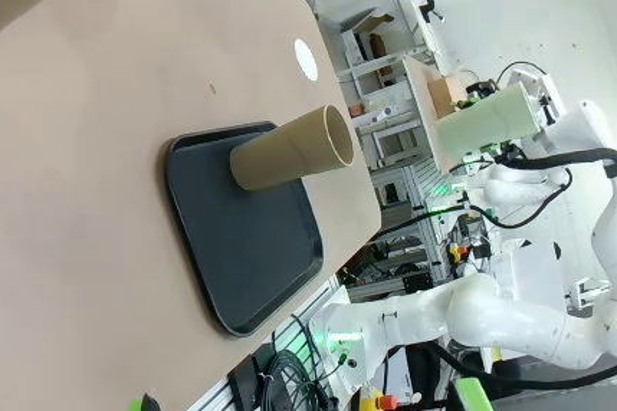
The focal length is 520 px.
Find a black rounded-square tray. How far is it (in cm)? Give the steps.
Pixel: (255, 249)
Edges: (213, 131), (278, 306)
Size in pixels = √((278 - 213)² + (306 - 131)²) = 187 px
Physical size ≈ 26.5 cm
Distance = focal length · physical size / size in pixels = 520 · 26.5 / 187 = 73.7 cm
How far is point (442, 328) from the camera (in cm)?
105.2
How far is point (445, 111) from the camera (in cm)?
254.9
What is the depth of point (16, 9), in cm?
29.8
